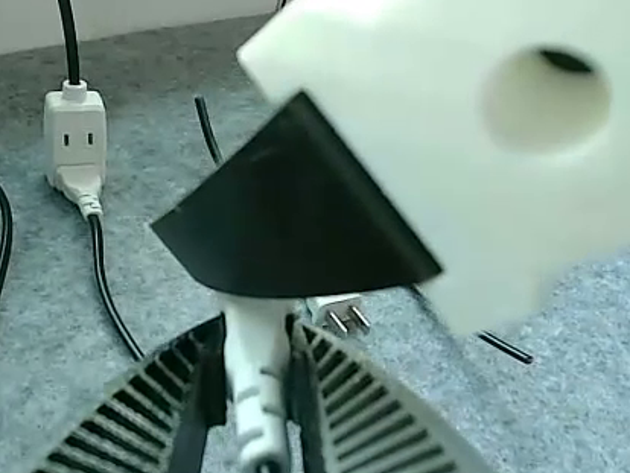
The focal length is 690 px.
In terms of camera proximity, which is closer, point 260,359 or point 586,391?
point 260,359

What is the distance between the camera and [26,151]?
46.8 centimetres

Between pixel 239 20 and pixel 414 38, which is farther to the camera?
pixel 239 20

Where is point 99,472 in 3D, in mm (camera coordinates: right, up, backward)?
(-28, -31, -88)

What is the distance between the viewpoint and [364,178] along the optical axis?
3.83 inches

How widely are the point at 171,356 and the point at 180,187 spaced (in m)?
0.369

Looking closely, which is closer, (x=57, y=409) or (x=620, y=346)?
(x=57, y=409)

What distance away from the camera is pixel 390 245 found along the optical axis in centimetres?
10.0

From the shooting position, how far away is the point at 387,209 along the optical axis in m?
0.098

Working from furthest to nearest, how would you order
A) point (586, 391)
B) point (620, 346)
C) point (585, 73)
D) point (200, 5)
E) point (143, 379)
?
point (200, 5) > point (620, 346) > point (586, 391) > point (143, 379) > point (585, 73)

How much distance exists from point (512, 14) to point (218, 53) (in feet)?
1.900

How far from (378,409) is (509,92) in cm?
4.7

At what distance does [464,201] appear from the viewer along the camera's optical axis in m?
0.095

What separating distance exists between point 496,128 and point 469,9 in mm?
15

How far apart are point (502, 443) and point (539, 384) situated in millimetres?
60

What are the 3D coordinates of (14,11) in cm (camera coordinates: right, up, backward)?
(-20.2, 15.2, -45.2)

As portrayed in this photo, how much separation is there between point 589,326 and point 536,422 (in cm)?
11.6

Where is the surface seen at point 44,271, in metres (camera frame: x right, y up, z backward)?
(-0.144, -0.019, -0.360)

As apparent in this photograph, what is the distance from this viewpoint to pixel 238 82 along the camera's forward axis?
62.0 cm

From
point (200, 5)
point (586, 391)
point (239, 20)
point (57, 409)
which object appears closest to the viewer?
point (57, 409)

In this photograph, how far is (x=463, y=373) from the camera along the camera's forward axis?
1.220 ft

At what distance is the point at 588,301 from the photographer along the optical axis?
1.544 ft

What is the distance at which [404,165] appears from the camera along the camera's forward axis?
3.74 inches
